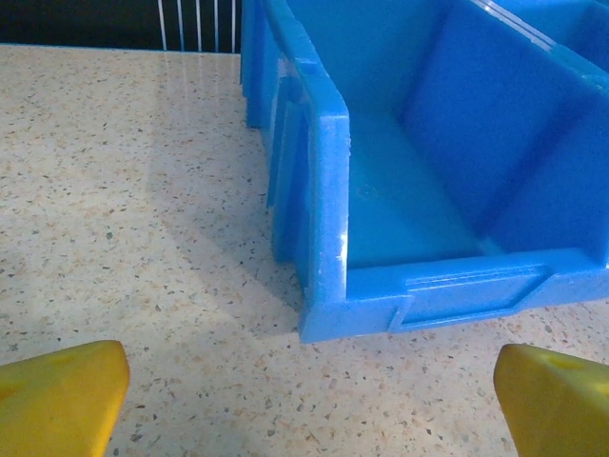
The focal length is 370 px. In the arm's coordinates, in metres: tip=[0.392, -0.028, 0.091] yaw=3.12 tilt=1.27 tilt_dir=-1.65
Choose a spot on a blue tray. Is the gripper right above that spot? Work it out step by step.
Blue tray: pixel (434, 129)
Spot straight below the gripper: (277, 450)
Offset right in the image ≈ 0.105 m
Offset up in the image ≈ 0.218 m
Image right, in the arm's axes = (cos(yaw), sin(yaw)) = (cos(3.12), sin(3.12)) = (-1.000, 0.022)
Image up, in the arm's axes = (-sin(yaw), cos(yaw)) = (-0.022, -1.000)
Move = offset right · image right + offset up · image up = 0.105 · (-1.000, 0.022) + 0.218 · (-0.022, -1.000) = (-0.110, -0.216) m
Target = tip + move = (0.392, -0.028) + (-0.110, -0.216) = (0.282, -0.244) m
Length of the move = √((-0.110)² + (-0.216)²) = 0.242 m
Lined up (within 0.02 m)? 0.242 ≥ 0.02, so no
